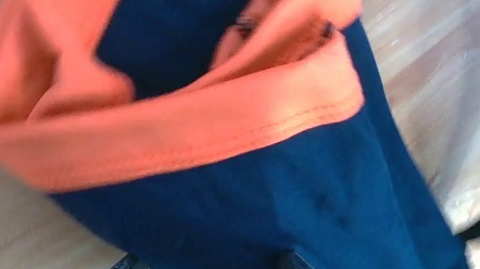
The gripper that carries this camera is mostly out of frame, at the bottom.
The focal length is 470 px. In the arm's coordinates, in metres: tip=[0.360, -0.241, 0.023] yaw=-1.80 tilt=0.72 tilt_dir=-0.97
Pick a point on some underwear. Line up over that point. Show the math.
Underwear: at (174, 98)
Where the gripper would land: (210, 259)
Error right in the image ≈ -0.016 m
Error up in the image ≈ 0.053 m
Image right, in the arm's axes = (cos(yaw), sin(yaw)) = (cos(-1.80), sin(-1.80)) = (-0.227, -0.974)
Image up, in the arm's axes = (-sin(yaw), cos(yaw)) = (0.974, -0.227)
Move = error right × image right + error up × image up = -0.016 × (-0.227, -0.974) + 0.053 × (0.974, -0.227) = (0.055, 0.004) m
New position = tip + move = (0.360, -0.241) + (0.055, 0.004) = (0.415, -0.237) m
Length of the move = √(0.055² + 0.004²) = 0.055 m
Lined up before moving (within 0.02 m)? 0.055 ≥ 0.02, so no
